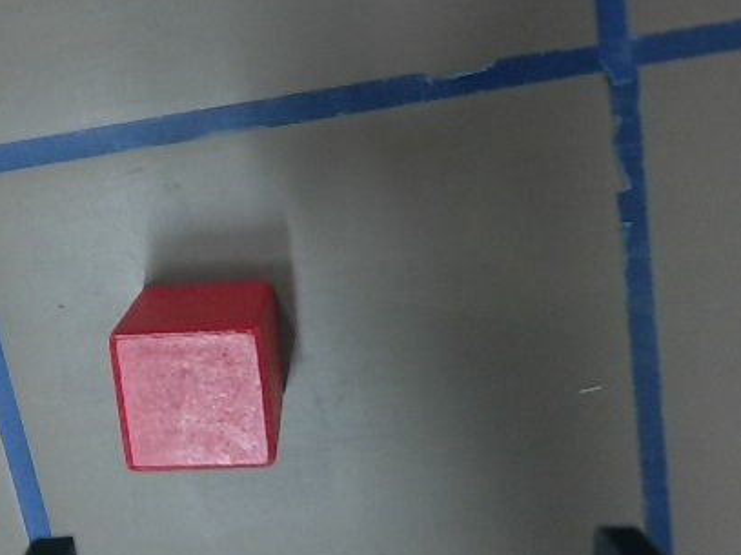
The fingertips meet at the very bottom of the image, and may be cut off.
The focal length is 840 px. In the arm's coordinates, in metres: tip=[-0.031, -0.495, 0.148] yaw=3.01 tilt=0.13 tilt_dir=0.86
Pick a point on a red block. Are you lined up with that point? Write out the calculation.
Red block: pixel (195, 346)
Spot straight below the gripper: (328, 315)
Offset right in the picture: about -0.041 m
Offset up in the picture: about 0.006 m (measured in the arm's xy plane; from this camera angle, the point appears below the landing spot)
Picture right, in the arm's axes = (cos(yaw), sin(yaw)) = (cos(3.01), sin(3.01)) = (-0.991, 0.131)
Picture up, in the arm's axes = (-sin(yaw), cos(yaw)) = (-0.131, -0.991)
Move = offset right * picture right + offset up * picture up = -0.041 * (-0.991, 0.131) + 0.006 * (-0.131, -0.991) = (0.040, -0.011) m
Target = tip + move = (-0.031, -0.495) + (0.040, -0.011) = (0.009, -0.506) m
Length of the move = sqrt(0.040^2 + (-0.011)^2) = 0.041 m
Lined up (within 0.02 m)? 0.041 >= 0.02, so no
